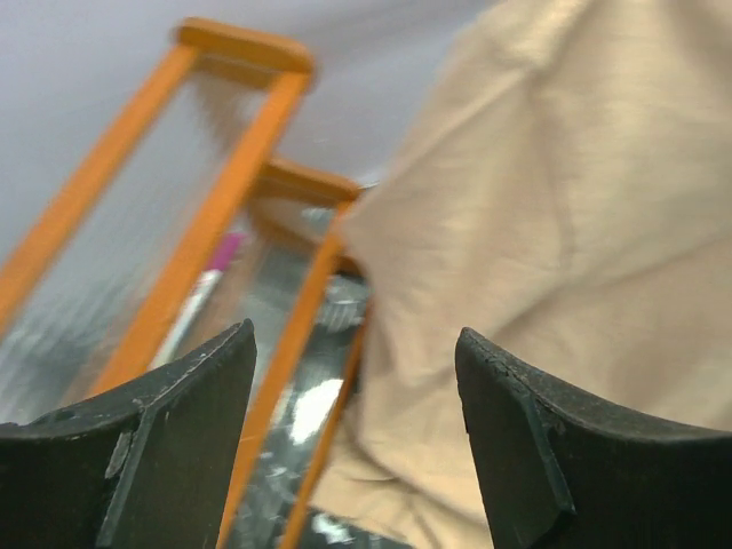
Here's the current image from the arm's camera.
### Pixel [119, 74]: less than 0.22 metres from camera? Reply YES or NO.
NO

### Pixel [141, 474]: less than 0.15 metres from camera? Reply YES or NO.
YES

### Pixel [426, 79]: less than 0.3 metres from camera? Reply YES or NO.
NO

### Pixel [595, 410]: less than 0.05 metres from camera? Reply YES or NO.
NO

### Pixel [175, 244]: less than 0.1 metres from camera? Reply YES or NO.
NO

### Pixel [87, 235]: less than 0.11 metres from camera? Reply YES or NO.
NO

